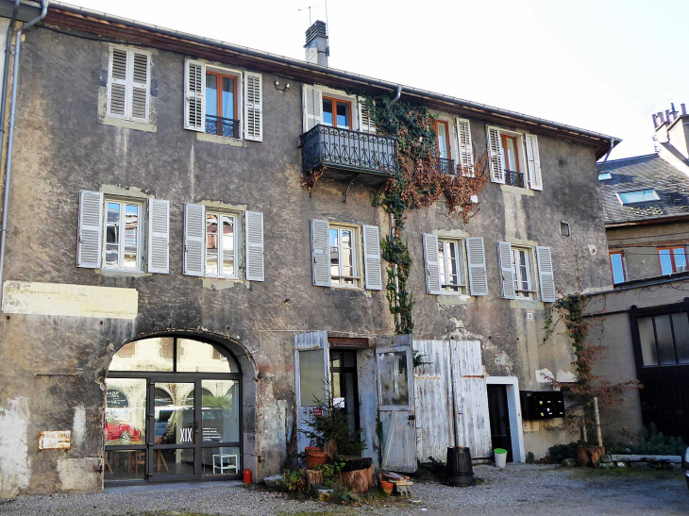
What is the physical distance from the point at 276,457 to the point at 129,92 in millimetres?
7107

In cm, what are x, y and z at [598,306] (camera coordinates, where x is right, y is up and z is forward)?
(615, -116, 1709)

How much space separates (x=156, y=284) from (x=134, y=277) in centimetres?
39

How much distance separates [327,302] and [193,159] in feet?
12.3

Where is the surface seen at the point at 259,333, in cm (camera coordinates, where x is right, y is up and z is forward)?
(-159, -140, 1312)

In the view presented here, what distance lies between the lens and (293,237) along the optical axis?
45.5 feet

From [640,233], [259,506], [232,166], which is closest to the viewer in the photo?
[259,506]

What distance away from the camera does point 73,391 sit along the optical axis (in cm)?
1128

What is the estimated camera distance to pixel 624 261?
69.8 feet

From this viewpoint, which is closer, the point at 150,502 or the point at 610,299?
the point at 150,502

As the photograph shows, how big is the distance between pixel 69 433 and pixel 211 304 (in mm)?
3181

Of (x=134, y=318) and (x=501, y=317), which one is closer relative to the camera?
(x=134, y=318)

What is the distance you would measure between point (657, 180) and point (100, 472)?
1983 centimetres

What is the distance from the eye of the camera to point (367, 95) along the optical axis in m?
15.5

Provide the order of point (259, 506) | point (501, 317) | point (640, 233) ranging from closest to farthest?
point (259, 506)
point (501, 317)
point (640, 233)

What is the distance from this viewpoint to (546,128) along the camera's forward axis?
1780 centimetres

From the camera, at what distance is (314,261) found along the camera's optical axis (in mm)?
13938

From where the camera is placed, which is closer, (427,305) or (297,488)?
(297,488)

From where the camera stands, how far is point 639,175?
957 inches

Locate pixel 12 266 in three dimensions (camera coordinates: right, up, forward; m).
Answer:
(-5.24, -0.13, 11.18)

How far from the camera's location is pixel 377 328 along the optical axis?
14.5m

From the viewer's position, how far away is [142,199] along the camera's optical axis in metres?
12.5

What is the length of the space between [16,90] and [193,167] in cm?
316
